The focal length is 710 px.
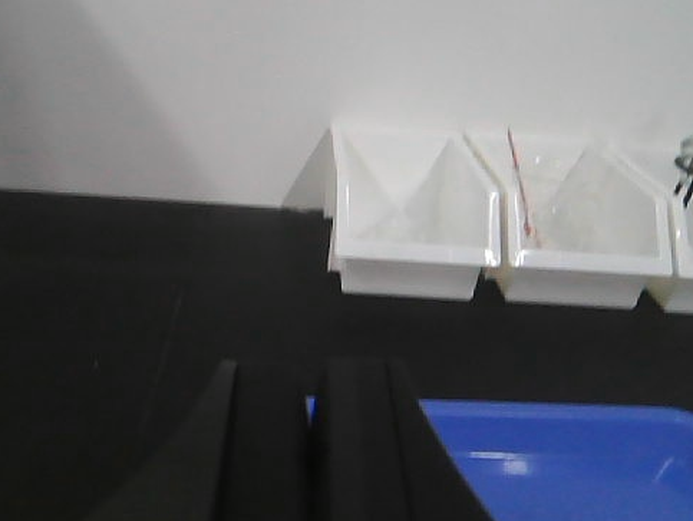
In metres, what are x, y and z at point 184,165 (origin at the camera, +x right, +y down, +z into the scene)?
(-0.193, -0.113, 0.830)

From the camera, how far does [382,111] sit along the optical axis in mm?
819

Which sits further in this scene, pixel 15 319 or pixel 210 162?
pixel 210 162

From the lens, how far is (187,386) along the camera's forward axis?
0.553 metres

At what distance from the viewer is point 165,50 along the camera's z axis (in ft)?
2.504

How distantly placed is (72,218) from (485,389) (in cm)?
49.1

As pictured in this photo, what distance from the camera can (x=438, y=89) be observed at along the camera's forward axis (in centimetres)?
81.5

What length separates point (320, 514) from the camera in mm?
80

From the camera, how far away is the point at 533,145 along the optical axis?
830mm

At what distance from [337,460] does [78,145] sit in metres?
0.798

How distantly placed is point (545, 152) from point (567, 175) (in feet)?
0.118

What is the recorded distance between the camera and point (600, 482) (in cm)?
50.2

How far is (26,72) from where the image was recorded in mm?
759

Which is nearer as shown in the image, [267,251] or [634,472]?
[634,472]

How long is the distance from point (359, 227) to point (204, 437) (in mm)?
694

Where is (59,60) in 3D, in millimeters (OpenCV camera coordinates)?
(-314, -218, 757)

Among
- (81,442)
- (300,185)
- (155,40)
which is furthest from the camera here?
(300,185)

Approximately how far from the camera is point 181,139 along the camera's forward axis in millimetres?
813

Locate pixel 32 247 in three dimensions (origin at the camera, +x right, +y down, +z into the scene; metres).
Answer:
(-0.324, -0.013, 0.719)

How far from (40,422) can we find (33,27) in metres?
0.450

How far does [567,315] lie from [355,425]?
645 mm

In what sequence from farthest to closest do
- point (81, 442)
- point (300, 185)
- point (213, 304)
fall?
point (300, 185)
point (213, 304)
point (81, 442)

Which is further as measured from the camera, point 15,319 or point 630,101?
point 630,101
